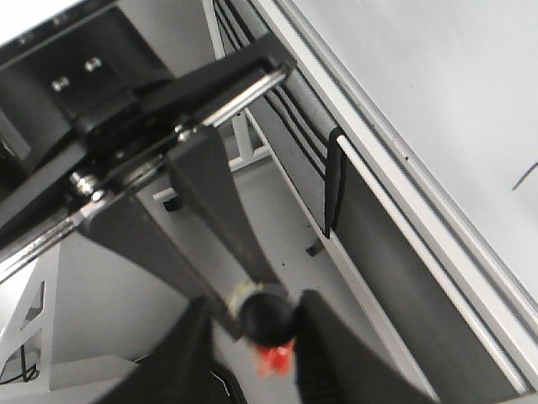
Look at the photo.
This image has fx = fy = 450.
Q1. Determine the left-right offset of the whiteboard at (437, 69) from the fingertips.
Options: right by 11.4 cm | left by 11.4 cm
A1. right by 11.4 cm

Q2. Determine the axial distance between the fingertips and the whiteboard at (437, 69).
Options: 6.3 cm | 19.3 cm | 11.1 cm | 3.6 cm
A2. 19.3 cm

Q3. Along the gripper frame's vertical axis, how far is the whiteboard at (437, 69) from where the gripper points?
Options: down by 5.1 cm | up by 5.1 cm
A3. up by 5.1 cm

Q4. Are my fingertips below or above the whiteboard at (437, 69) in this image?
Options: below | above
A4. below

